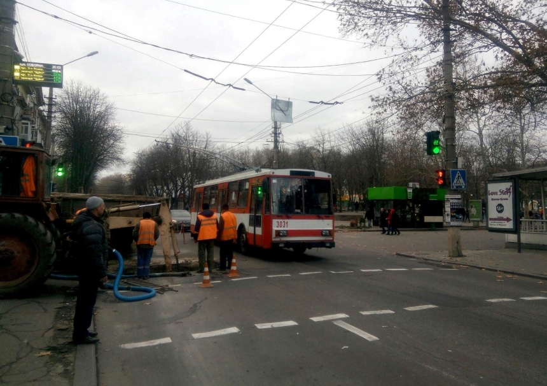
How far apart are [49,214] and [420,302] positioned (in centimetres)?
749

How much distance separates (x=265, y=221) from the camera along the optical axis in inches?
559

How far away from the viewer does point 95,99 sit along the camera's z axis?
40.4 metres

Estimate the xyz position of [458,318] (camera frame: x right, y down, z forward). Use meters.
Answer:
(3.00, 2.03, 7.31)

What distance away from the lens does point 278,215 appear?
1407 cm

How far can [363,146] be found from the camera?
5175 centimetres

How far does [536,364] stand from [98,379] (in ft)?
16.3

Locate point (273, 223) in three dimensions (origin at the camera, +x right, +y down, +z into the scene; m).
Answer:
(-0.01, 0.96, 14.00)

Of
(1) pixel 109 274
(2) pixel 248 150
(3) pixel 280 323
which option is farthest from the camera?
(2) pixel 248 150

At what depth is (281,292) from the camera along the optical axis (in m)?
9.30

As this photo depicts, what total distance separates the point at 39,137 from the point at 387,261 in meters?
43.2

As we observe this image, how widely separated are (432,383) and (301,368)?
140 cm

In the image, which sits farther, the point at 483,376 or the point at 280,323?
the point at 280,323

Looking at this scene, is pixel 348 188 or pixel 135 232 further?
pixel 348 188

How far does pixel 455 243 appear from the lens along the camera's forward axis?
1572cm

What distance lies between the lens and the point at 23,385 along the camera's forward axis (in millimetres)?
4492

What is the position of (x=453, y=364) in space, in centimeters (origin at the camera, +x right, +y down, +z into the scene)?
(209, 198, 522)

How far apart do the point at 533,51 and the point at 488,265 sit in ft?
20.5

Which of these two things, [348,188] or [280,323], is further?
[348,188]

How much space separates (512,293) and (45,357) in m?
8.84

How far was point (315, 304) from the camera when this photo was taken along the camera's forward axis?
8.10 metres

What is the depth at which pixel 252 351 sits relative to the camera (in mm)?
5590

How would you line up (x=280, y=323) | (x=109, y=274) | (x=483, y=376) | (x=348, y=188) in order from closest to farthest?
(x=483, y=376) → (x=280, y=323) → (x=109, y=274) → (x=348, y=188)
